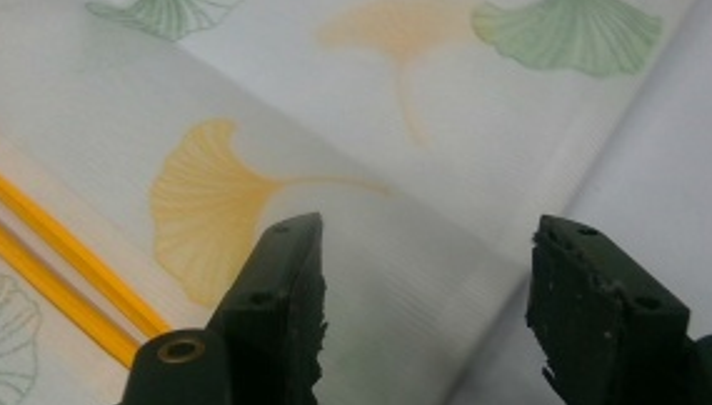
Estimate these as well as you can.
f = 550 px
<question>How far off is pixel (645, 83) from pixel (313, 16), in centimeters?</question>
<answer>10.8</answer>
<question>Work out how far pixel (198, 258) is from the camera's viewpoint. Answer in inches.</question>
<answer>5.6</answer>
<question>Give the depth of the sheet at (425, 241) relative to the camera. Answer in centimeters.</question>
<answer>14.4</answer>
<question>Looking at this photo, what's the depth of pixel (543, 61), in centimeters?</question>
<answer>16.9</answer>
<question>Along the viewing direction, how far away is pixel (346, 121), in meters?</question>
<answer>0.165</answer>
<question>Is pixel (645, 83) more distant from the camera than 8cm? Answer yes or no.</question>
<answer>yes</answer>
